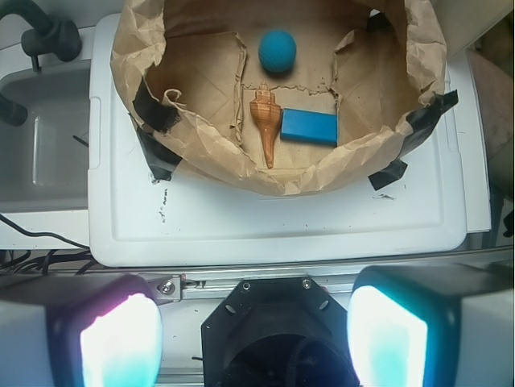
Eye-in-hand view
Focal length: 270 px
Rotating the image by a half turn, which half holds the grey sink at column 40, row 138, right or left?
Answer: right
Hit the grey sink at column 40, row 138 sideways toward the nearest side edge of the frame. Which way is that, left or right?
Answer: left
